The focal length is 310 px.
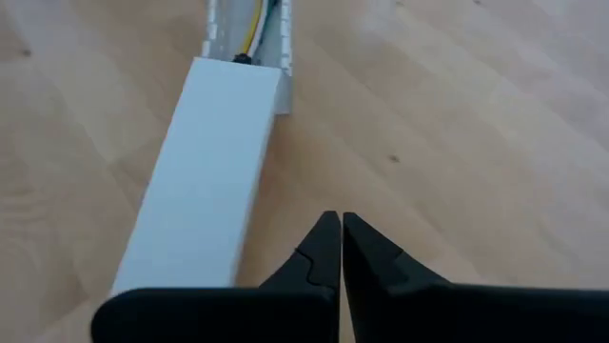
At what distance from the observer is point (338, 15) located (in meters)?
0.275

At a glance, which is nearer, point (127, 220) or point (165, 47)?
point (127, 220)

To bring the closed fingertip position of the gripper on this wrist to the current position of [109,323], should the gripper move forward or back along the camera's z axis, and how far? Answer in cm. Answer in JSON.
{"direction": "back", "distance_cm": 7.3}

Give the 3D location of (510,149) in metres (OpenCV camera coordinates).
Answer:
(0.144, -0.016, 0.216)

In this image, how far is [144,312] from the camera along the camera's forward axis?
36 millimetres

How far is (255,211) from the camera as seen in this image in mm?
198

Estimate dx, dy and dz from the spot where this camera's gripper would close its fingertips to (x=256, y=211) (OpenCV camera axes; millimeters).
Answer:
(-42, 7, 89)

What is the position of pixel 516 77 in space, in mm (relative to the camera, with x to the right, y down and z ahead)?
(167, -75, 244)

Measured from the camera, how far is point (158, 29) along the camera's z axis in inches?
10.01

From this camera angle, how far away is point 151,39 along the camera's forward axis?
9.82 inches

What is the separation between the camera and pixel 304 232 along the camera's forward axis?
192mm

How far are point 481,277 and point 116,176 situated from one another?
0.233 m

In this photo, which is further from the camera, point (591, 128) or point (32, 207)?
point (591, 128)

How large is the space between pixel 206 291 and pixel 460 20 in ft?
1.038

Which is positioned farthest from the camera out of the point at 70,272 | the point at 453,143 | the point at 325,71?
the point at 325,71

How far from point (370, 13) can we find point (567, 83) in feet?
0.552

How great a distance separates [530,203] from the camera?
198 mm

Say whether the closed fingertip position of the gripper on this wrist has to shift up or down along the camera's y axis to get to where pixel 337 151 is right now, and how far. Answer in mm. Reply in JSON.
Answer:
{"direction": "up", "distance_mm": 33}

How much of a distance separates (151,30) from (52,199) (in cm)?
15.1

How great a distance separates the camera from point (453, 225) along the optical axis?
193mm

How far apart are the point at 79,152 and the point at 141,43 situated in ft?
0.333

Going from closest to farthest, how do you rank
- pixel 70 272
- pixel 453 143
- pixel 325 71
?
pixel 70 272 → pixel 453 143 → pixel 325 71

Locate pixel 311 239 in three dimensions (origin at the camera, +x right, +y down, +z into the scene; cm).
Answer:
(0.1, 1.8, 8.1)

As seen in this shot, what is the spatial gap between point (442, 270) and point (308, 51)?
19.0 centimetres

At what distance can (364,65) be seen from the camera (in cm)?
25.1

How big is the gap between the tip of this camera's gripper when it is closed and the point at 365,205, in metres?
0.095

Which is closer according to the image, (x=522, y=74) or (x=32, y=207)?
(x=32, y=207)
